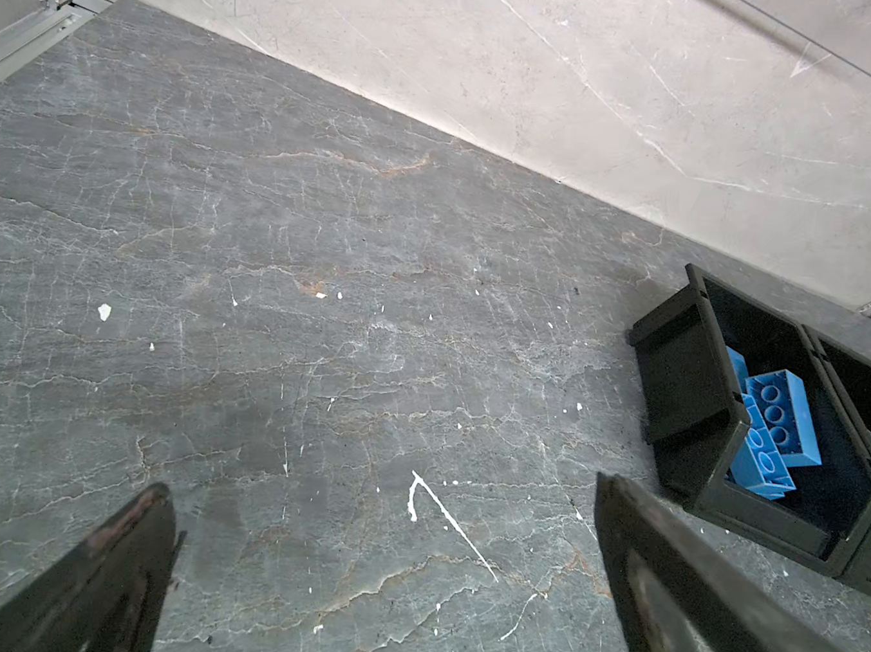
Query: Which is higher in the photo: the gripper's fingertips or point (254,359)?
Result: In the photo, point (254,359) appears higher than the gripper's fingertips.
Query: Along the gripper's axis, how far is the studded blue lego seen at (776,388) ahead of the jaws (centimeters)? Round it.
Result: Approximately 20 cm.
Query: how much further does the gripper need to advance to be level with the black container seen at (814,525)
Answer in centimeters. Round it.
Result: About 13 cm.
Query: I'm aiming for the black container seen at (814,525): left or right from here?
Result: That's right.
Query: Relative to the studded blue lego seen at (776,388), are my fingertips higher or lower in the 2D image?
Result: In the 2D image, the fingertips appear lower than the studded blue lego seen at (776,388).
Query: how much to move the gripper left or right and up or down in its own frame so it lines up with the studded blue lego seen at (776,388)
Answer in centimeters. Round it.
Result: Go 31 cm right and 14 cm down.
